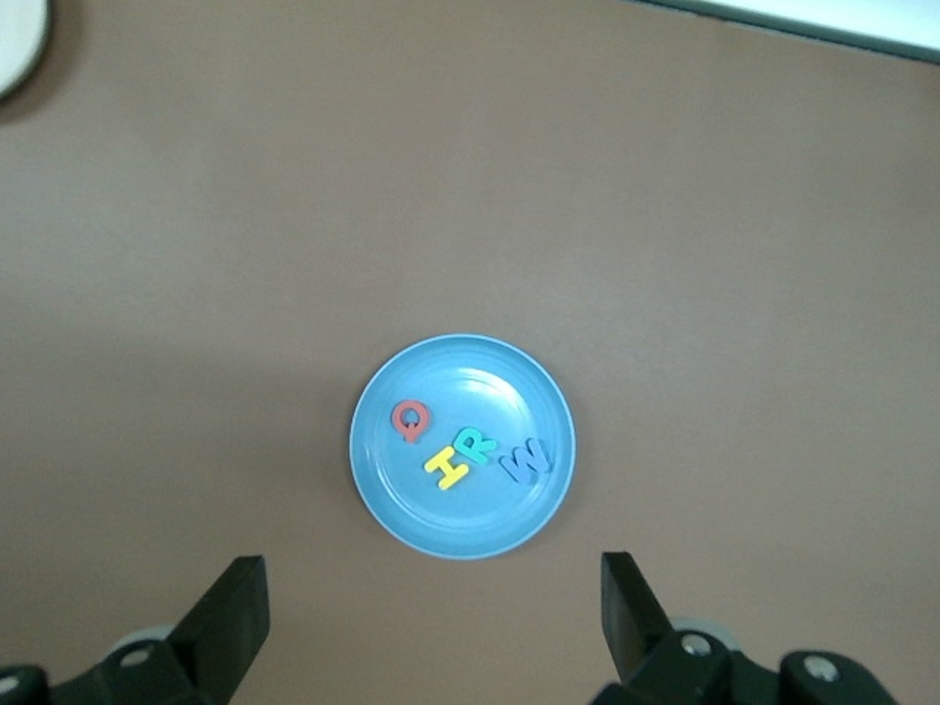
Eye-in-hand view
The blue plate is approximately 8 in in width.
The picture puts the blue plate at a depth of 20 in.
